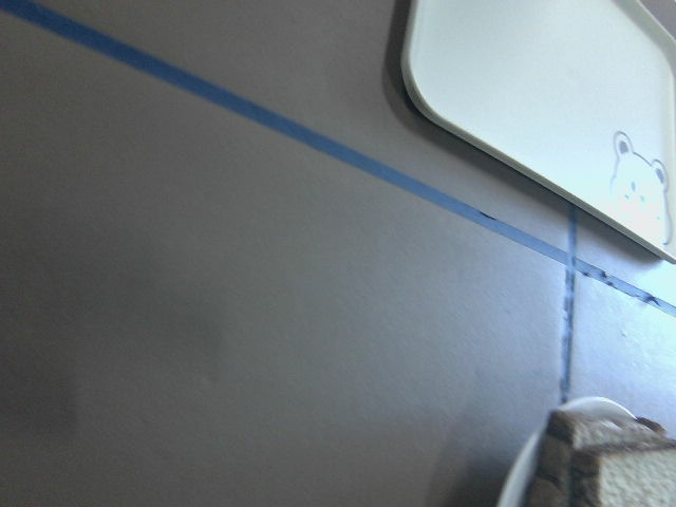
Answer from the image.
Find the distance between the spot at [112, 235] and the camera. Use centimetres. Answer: 19.8cm
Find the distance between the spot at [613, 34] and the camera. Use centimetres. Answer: 46.4cm
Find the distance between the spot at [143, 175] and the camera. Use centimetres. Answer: 20.8cm
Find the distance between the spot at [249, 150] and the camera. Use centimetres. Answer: 23.8cm
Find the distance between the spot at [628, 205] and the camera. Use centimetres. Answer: 43.9cm
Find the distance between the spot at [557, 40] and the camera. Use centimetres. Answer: 40.5cm
